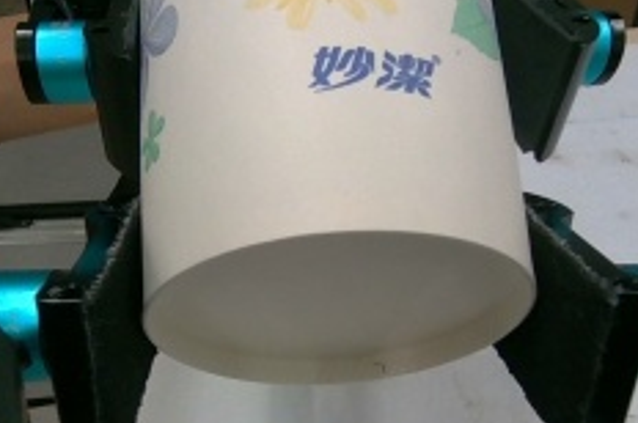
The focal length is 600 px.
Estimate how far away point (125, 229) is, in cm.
9.2
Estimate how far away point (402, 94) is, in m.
0.075
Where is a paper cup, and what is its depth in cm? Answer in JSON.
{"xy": [334, 221], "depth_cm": 7.1}
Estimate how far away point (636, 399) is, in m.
0.216
